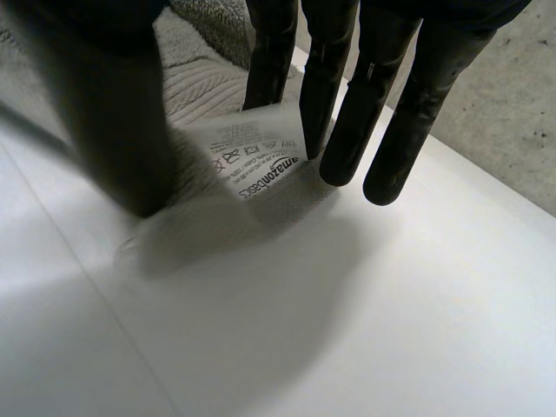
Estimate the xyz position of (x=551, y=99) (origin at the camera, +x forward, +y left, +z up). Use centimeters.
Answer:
(44.0, -35.9, 13.8)

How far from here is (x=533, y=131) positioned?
17.98 inches

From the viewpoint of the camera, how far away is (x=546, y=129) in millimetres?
448

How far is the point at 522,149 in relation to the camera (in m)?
0.468

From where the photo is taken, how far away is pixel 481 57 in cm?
47.7

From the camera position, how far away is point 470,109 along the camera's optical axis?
19.56 inches

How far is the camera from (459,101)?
50.3cm

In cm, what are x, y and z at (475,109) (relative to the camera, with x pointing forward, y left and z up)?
(49.3, -29.1, 14.0)

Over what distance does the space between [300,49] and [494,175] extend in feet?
1.305

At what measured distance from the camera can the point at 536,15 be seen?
0.434 m

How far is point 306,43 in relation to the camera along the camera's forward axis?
63.4cm
